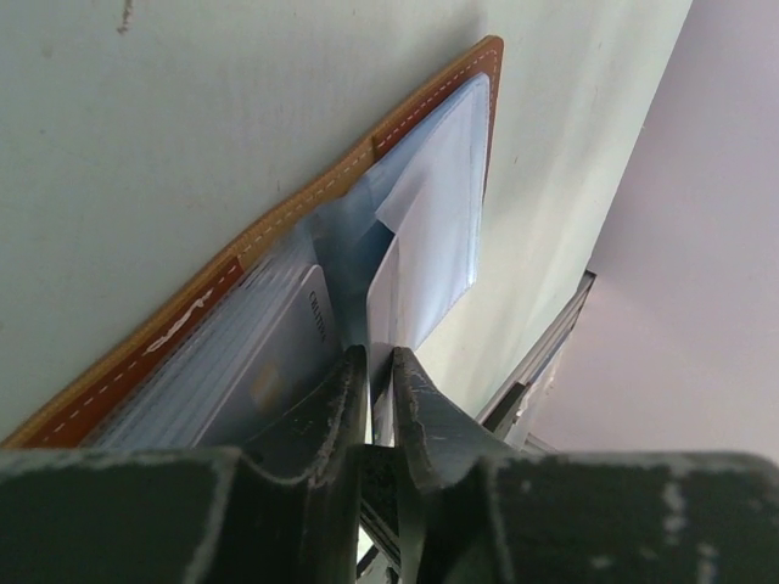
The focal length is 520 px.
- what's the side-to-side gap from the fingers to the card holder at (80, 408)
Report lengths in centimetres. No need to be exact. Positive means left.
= 5
